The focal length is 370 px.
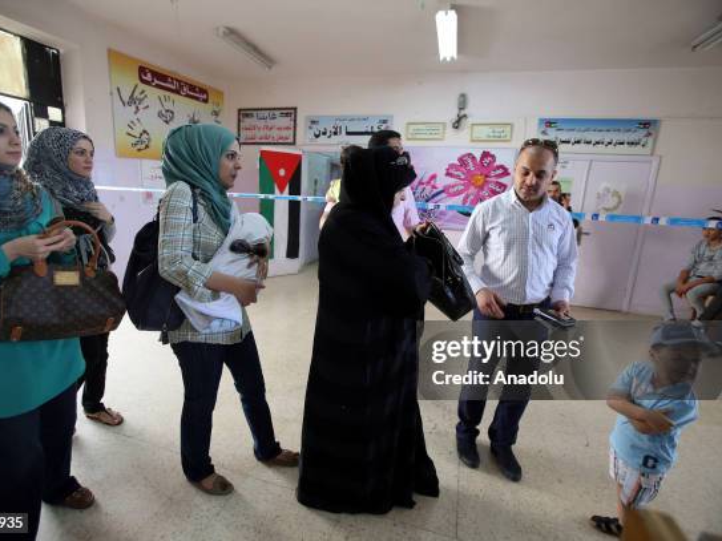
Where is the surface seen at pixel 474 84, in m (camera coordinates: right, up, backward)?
(1.37, 2.28, -4.65)

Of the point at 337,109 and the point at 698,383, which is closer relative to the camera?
the point at 698,383

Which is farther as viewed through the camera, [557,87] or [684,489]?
[557,87]

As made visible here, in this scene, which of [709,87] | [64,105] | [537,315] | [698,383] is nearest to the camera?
[698,383]

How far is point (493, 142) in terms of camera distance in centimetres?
471

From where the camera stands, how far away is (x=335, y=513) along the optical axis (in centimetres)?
141

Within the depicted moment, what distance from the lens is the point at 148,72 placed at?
4.11 metres

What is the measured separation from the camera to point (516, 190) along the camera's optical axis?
5.30ft

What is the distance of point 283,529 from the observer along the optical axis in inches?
52.5

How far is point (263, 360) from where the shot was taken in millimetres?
2665

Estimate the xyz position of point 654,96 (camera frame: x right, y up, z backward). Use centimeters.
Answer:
(318, 190, -424)

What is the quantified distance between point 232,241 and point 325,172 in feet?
15.5

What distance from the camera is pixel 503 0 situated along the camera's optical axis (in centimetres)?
295

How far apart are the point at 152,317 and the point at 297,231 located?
4317mm

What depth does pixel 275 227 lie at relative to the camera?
5042 millimetres

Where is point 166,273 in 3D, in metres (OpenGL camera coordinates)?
(-0.58, -0.01, -1.09)

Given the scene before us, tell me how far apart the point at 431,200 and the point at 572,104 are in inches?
74.4

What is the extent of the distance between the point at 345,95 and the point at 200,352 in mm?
4643

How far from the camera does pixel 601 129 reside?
4.40 m

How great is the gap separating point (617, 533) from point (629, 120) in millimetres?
4411

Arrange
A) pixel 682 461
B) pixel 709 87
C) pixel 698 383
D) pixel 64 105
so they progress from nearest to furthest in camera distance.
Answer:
pixel 698 383
pixel 682 461
pixel 64 105
pixel 709 87

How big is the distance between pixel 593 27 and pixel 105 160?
473cm

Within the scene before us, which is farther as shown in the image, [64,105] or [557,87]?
[557,87]
